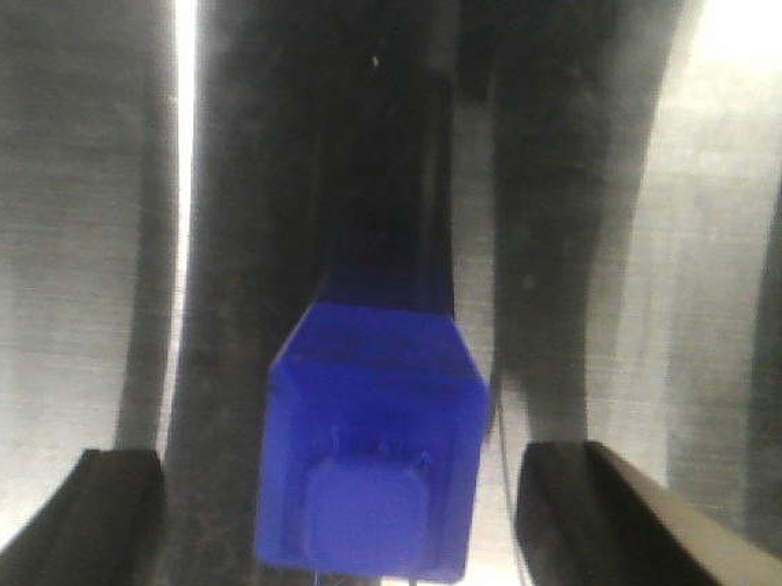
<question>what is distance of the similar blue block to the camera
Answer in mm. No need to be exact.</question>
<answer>123 mm</answer>
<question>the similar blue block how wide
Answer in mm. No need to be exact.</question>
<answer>40 mm</answer>
